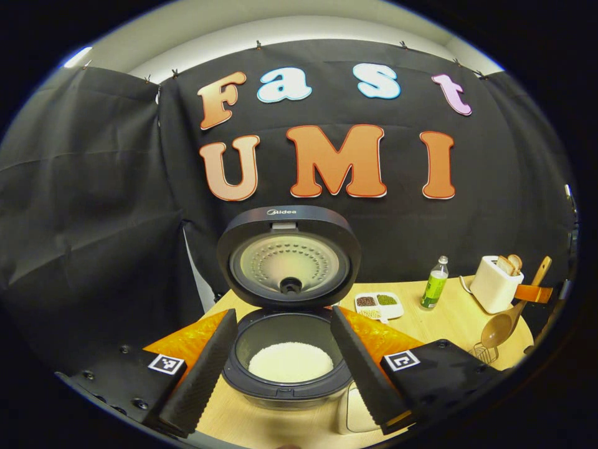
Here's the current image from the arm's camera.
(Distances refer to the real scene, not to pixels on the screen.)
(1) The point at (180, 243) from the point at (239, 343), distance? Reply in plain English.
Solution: Measured in 3D, the distance from the point at (180, 243) to the point at (239, 343) is 85.6 cm.
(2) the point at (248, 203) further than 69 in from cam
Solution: No.
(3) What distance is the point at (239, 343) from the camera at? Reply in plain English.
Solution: From the lens, the point at (239, 343) is about 29.4 cm away.
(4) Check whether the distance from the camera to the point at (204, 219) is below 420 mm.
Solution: No.
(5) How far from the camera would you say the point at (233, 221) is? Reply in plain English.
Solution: The point at (233, 221) sits 28.3 cm from the camera.
